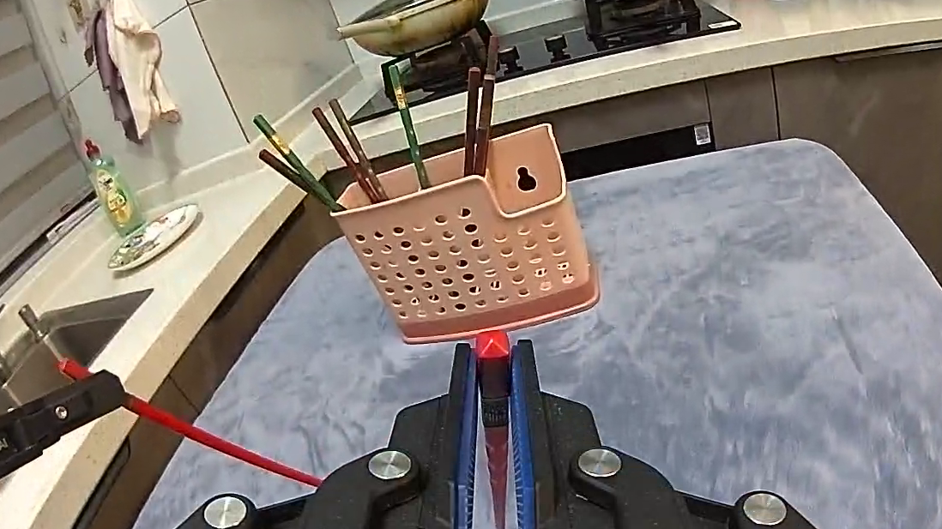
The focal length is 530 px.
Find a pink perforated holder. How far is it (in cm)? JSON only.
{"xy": [466, 255], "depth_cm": 41.7}
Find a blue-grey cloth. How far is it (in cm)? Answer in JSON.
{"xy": [766, 340], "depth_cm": 33.6}
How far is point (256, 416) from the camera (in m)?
0.450
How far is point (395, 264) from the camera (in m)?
0.434
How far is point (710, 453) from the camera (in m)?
0.280
